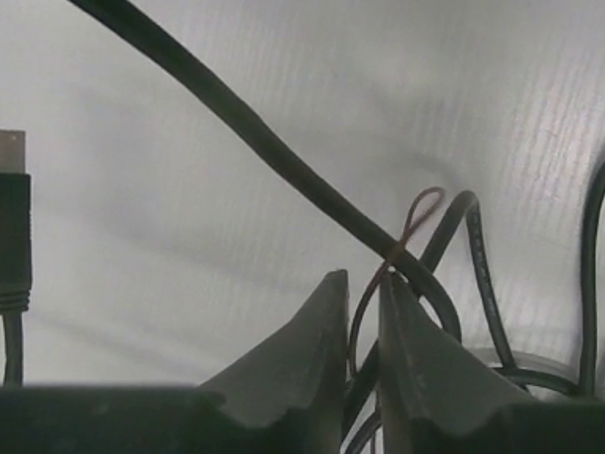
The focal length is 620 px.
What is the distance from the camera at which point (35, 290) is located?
280mm

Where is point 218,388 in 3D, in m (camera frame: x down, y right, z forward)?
(0.021, -0.011, 0.082)

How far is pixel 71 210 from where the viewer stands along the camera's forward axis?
268 mm

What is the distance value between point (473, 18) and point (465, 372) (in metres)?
0.168

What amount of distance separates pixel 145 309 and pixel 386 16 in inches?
6.09

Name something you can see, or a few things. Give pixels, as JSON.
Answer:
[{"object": "thin brown cord", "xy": [404, 238]}]

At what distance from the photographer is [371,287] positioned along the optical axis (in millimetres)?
243

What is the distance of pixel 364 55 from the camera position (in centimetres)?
22.8

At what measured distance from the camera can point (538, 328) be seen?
23.3cm

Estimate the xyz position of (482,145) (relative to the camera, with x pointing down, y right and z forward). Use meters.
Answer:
(-0.031, 0.068, 0.225)

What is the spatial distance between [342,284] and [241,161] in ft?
0.397

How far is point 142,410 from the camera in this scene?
3.6cm

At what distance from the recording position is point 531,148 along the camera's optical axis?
0.221 metres

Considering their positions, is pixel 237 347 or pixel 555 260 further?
pixel 237 347

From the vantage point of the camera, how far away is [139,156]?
0.256m

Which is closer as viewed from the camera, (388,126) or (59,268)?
(388,126)

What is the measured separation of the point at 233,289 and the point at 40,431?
22.4cm

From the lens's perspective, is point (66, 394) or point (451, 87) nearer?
point (66, 394)
